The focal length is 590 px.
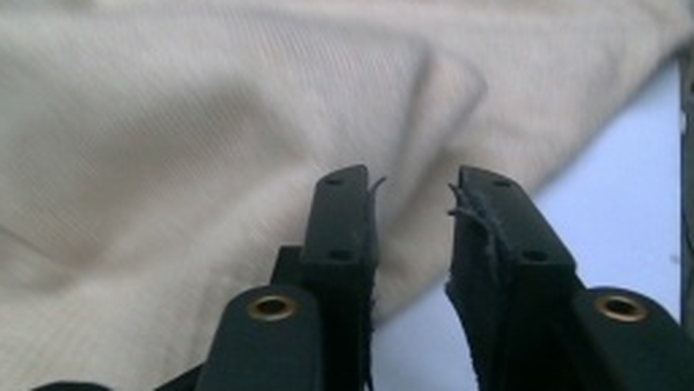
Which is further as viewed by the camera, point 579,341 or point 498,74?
point 498,74

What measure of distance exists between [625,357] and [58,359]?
0.434ft

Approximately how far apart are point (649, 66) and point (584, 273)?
0.10 m

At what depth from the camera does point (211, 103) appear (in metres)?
0.16

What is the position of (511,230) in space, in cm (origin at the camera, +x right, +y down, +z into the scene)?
(2.4, 0.5, 8.3)

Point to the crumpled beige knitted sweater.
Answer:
[130, 52]

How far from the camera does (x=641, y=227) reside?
0.597 ft

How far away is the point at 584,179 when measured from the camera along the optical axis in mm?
194

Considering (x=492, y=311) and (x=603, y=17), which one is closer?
(x=492, y=311)

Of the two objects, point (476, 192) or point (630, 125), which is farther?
point (630, 125)

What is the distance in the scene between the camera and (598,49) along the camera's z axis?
0.745ft

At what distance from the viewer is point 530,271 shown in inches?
2.94

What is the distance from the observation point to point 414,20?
242mm

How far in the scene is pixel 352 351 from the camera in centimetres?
8.0

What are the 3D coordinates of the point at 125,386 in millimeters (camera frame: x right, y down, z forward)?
(-50, 43, 133)

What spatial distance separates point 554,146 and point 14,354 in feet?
0.55

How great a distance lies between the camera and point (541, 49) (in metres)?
0.23

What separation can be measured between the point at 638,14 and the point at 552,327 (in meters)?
0.21
